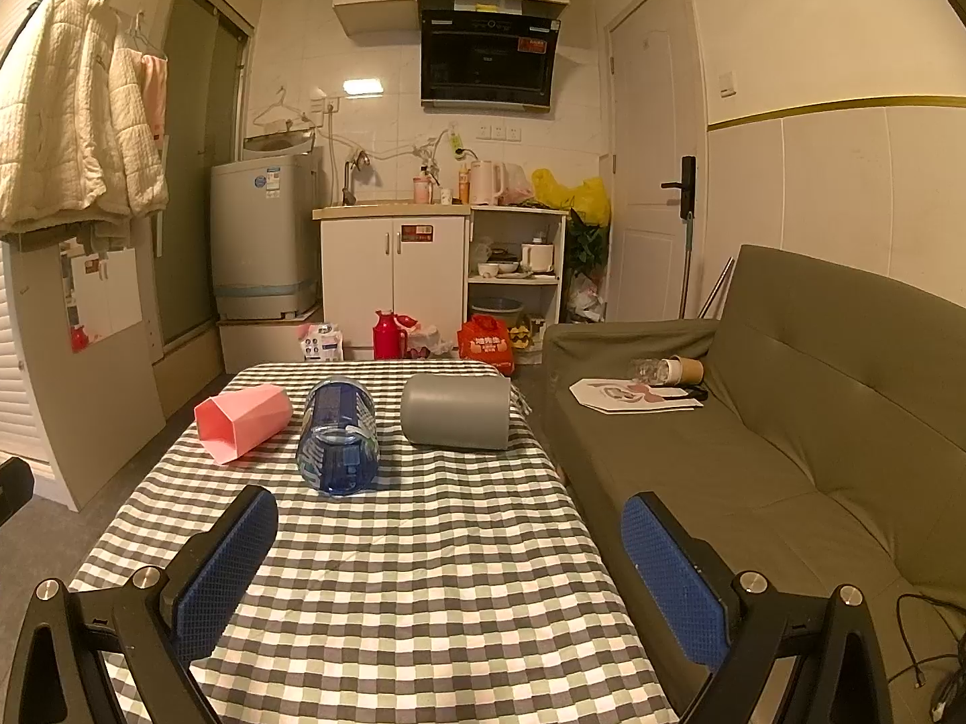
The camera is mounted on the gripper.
A sideways reach starts at the pink cup seen at (243, 411) and ends at the grey cup seen at (457, 410). Which image direction is that, right or left?

Right

Which side edge of the image does the grey cup seen at (457, 410) fail to be nearer to than the pink cup seen at (243, 411), left or right?

Left

If two balls were rolled at equal speed straight from the camera, one to the pink cup seen at (243, 411) and one to the checked worktop seen at (386, 592), which object would be hit later, the pink cup seen at (243, 411) or the checked worktop seen at (386, 592)?

The pink cup

Looking from the bottom of the picture upward, is the blue bottle seen at (339, 438) seen earlier than the checked worktop seen at (386, 592)?

No

If the camera moved only as far as the pink cup seen at (243, 411) is away, would it still fall short of the checked worktop seen at (386, 592)?

No

